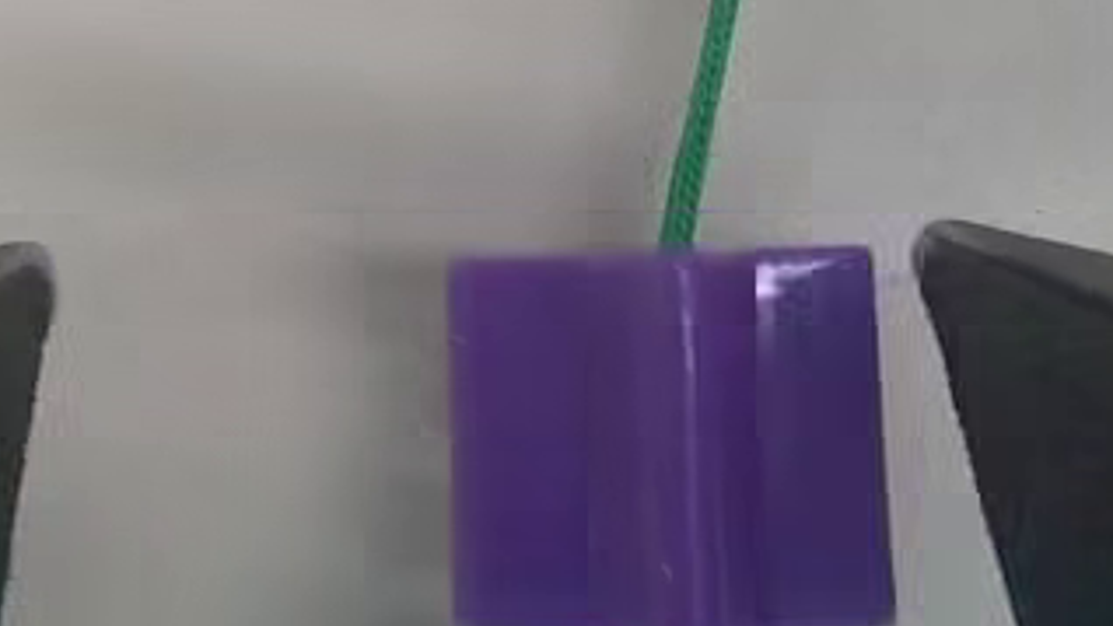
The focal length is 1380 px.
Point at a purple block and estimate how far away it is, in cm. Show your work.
Location: (663, 410)
Endpoints: (458, 468), (881, 455)
Size in pixels = sqrt((881 - 458)^2 + (468 - 455)^2) = 423 px
Physical size: about 2.8 cm
Depth = focal length * physical size / size in pixels = 1380 * 2.8 / 423 = 9.1 cm
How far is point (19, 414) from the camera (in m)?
0.093
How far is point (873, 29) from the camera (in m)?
0.115
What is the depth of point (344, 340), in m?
0.117
